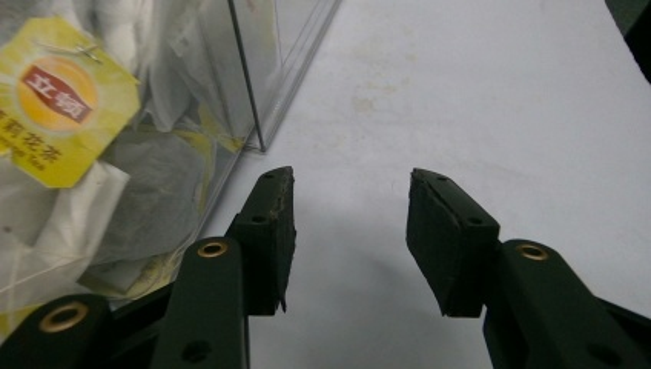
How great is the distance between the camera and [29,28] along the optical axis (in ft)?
0.236

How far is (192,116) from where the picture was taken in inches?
4.24

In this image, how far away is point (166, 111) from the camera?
0.096 metres

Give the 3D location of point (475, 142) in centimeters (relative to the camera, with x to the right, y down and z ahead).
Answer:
(7.0, -2.0, 15.3)

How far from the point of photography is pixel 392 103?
0.554 feet

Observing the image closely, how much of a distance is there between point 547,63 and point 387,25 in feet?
0.314

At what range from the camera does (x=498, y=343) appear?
6.7cm

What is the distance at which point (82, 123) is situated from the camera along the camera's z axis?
0.076 meters

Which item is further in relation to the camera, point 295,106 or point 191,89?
point 295,106

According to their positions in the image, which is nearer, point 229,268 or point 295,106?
point 229,268

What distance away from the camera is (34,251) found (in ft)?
0.234

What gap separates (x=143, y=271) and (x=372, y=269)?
0.247 feet

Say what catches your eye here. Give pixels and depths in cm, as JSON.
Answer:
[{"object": "yellow tag", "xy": [59, 99], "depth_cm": 7.4}]

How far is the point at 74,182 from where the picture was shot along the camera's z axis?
78mm

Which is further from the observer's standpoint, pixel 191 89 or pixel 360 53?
pixel 360 53

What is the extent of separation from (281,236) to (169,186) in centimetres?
4.4

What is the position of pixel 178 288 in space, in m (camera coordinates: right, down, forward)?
(-0.026, 0.019, 0.060)

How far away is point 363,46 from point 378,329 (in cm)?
15.8
